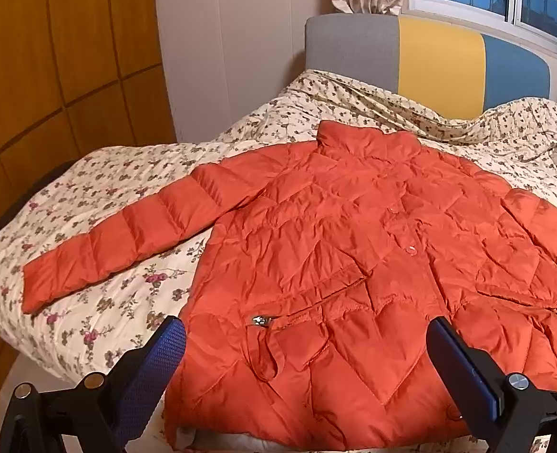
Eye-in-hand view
Camera-wise, the spot at pixel <88, 52> or the spot at pixel <300, 47>, which is closer?
spot at pixel <88, 52>
Is the spot at pixel <289, 60> in excess of 60 cm from the lens?
yep
Tell me the distance from the viewpoint to the spot at pixel <366, 148>. Give it in centimeters. Round it. Number only.
54
Tell me: the spot at pixel <188, 83> or the spot at pixel <400, 321>, which is nearer the camera?
spot at pixel <400, 321>
Give the depth of the spot at pixel <299, 159> relative to the camera. Give it in centimeters. Round it. Number only.
53
